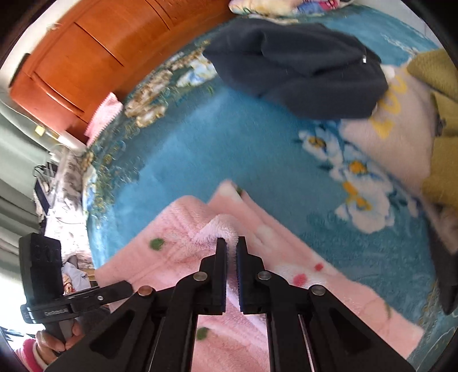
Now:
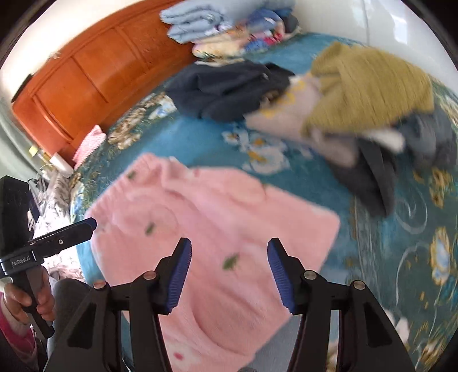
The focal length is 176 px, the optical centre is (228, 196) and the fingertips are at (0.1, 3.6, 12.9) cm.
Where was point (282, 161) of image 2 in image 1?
[388, 213]
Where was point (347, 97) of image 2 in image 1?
out of view
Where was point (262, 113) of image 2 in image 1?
[371, 125]
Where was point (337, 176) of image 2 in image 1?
[434, 253]
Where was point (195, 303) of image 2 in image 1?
out of view
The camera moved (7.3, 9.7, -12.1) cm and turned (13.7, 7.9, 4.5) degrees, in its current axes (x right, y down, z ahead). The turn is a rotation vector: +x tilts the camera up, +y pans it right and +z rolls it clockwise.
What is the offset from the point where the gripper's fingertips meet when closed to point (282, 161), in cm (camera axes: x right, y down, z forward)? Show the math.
In image 1: (388, 213)
Lens distortion: significant, but it mostly cancels in the depth
Corrected for the turn = (388, 213) rotated by (-13.7, -7.9, -4.5) degrees = (356, 242)
Parallax in y = 242 − 161 = 81 px
Pixels from centre = 242 − 196 = 46 px
Depth = (focal length × move down − pixels from centre × move ahead) / parallax = (176 × 9.7 − 46 × (-12.1)) / 81 = (1707.2 − (-556.6)) / 81 = 2263.8 / 81 = 27.9 cm
Right of the camera ≈ 9.0 cm
Down from the camera ≈ -6.0 cm
Offset = (right, down, depth) − fingertips = (9.0, -6.0, 27.9) − (0.1, 3.6, 12.9) = (8.9, -9.6, 15.0) cm
Would the fingertips close on that exact spot? no
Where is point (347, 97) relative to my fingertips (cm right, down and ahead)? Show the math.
In image 1: out of view, so can't triangulate
Depth by eye ≈ 13.7 cm
Right of the camera ≈ 13.1 cm
Down from the camera ≈ -11.0 cm
Offset = (right, down, depth) − fingertips = (13.1, -11.0, 13.7) − (0.1, 3.6, 12.9) = (13.0, -14.6, 0.8) cm
Would the fingertips close on that exact spot? no
